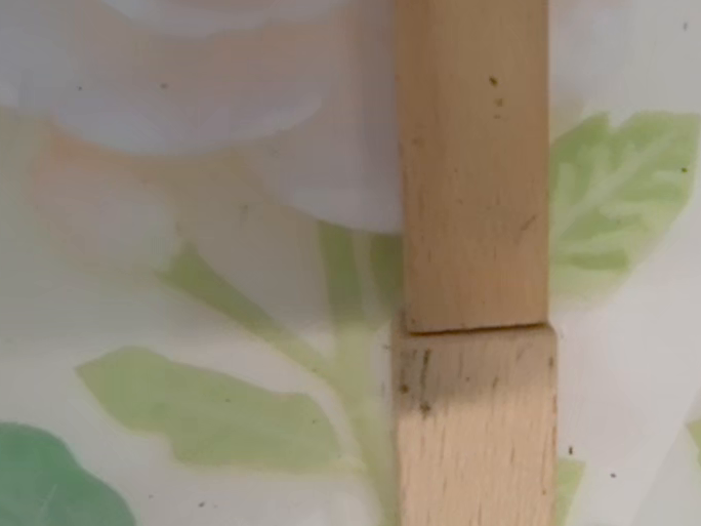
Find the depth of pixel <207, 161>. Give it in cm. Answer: It's roughly 13 cm from the lens.
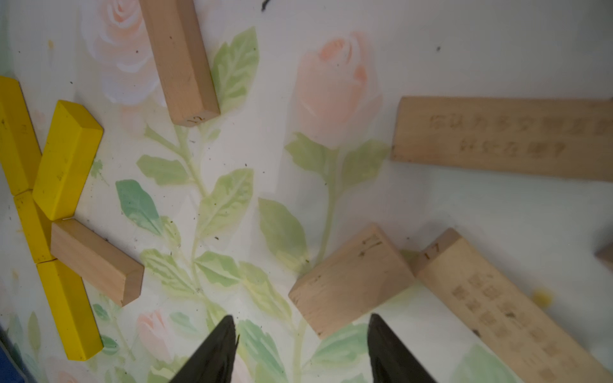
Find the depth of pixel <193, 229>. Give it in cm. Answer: It's roughly 16 cm from the lens.
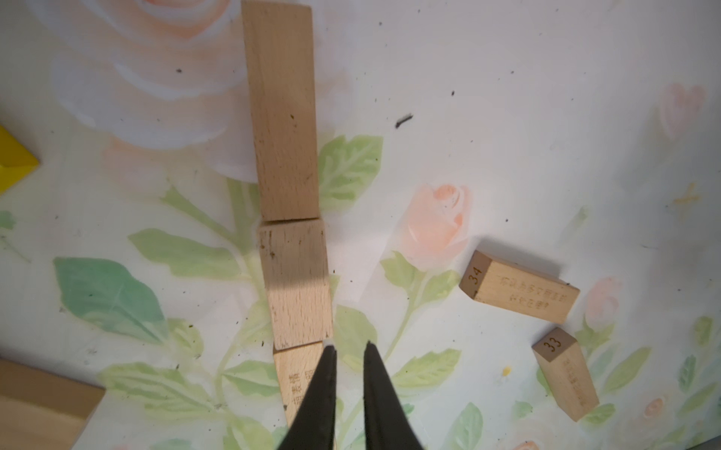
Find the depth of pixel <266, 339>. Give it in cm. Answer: It's roughly 14 cm from the lens.
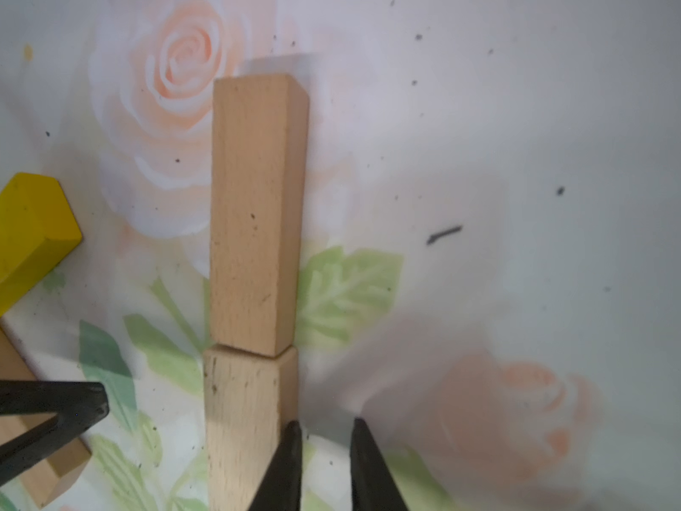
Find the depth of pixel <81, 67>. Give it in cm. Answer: It's roughly 12 cm from the lens.
